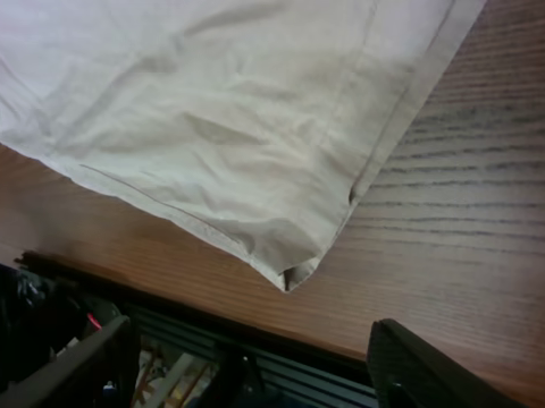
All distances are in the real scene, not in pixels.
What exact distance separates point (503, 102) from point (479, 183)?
0.127 feet

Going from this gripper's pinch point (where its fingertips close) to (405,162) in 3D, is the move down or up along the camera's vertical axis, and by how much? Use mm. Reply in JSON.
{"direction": "up", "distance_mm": 55}

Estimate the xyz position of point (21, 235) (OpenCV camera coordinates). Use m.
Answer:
(-0.361, 0.045, 0.506)

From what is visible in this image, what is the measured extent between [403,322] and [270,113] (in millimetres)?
161

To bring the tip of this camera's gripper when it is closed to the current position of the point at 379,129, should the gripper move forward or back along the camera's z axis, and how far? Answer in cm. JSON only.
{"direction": "forward", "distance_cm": 8.9}

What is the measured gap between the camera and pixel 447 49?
0.501 ft

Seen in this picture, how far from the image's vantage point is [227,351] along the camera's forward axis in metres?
0.353

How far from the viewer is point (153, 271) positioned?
375 millimetres

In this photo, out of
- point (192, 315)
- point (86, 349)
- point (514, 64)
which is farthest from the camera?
point (192, 315)

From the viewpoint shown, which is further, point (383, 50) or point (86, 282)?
point (86, 282)

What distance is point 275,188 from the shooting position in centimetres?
23.6

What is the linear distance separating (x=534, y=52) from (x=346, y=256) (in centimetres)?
14.3

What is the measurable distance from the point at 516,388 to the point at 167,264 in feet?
0.936

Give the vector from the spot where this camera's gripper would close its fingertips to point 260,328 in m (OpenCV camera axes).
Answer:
(-0.006, 0.079, 0.241)

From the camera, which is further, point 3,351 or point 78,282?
point 78,282

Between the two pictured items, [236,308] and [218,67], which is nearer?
[218,67]

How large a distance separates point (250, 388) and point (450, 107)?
0.303 metres

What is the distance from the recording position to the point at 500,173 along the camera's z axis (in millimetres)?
170

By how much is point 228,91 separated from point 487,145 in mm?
135

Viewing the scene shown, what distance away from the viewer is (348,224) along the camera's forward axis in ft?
0.740

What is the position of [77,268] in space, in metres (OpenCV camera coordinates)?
(-0.257, 0.085, 0.471)

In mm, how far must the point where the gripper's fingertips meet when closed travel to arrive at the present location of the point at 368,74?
132

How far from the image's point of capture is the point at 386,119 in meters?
0.180

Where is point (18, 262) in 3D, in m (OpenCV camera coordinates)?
(-0.385, 0.089, 0.536)

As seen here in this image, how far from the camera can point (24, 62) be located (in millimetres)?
287

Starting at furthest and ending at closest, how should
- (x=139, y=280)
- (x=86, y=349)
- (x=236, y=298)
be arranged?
(x=139, y=280) > (x=236, y=298) > (x=86, y=349)

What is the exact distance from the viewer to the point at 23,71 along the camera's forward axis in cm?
29.5
